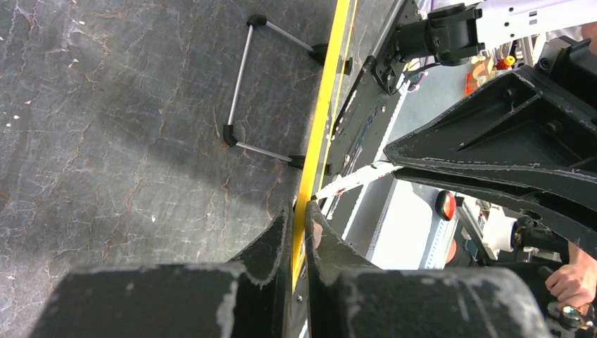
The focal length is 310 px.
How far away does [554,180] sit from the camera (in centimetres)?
13.7

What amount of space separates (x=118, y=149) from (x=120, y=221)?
0.066 meters

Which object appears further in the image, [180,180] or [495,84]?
[180,180]

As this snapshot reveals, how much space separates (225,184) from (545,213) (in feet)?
0.950

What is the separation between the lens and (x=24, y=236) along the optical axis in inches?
9.21

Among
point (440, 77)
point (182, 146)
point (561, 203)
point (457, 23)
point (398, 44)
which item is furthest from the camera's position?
point (440, 77)

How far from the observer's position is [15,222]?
229mm

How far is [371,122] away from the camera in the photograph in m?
0.532

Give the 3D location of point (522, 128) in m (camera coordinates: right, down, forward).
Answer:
(0.117, -0.022, 0.160)

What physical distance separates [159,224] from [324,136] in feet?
0.727

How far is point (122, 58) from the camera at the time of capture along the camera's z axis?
26.7cm

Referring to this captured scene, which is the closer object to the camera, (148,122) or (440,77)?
(148,122)

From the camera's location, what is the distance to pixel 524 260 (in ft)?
3.142

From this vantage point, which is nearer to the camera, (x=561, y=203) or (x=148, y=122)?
(x=561, y=203)

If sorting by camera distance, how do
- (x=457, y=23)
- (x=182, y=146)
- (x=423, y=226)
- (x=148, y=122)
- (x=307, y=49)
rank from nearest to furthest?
(x=148, y=122) < (x=182, y=146) < (x=307, y=49) < (x=457, y=23) < (x=423, y=226)

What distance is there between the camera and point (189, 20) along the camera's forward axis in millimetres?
305

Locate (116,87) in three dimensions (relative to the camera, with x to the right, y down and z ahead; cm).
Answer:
(-16.5, -7.3, 26.7)

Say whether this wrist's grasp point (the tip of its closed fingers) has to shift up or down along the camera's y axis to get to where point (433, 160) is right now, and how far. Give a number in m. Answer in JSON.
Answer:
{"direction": "up", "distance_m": 0.024}

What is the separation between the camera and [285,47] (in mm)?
390

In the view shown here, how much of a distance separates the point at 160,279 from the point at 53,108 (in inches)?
11.02

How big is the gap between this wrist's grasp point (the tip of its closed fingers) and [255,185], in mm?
236

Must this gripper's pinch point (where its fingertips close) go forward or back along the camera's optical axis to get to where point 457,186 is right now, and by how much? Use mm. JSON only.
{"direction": "forward", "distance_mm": 23}

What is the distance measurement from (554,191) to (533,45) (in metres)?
0.839

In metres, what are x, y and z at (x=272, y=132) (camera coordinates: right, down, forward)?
(-0.039, -0.048, 0.389)

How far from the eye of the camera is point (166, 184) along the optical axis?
30.4cm

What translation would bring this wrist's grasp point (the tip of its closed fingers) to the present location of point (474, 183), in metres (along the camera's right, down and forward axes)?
(0.097, -0.011, 0.019)

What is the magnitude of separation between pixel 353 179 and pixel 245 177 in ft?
0.682
